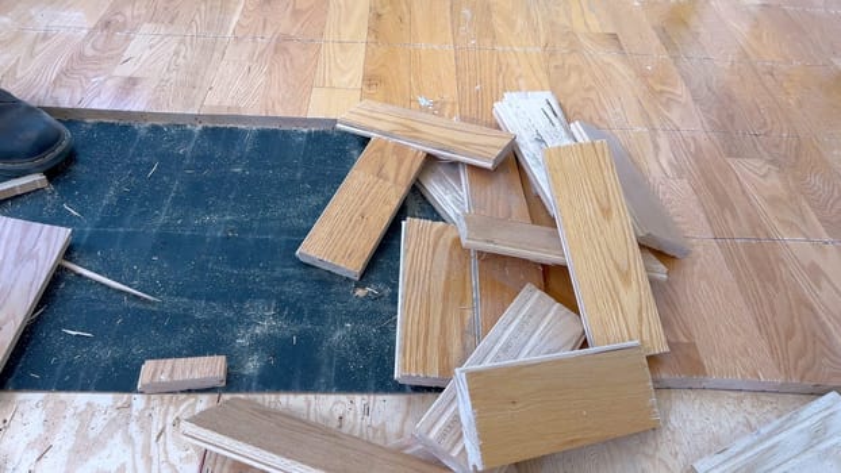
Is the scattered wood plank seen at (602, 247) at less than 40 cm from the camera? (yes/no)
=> No
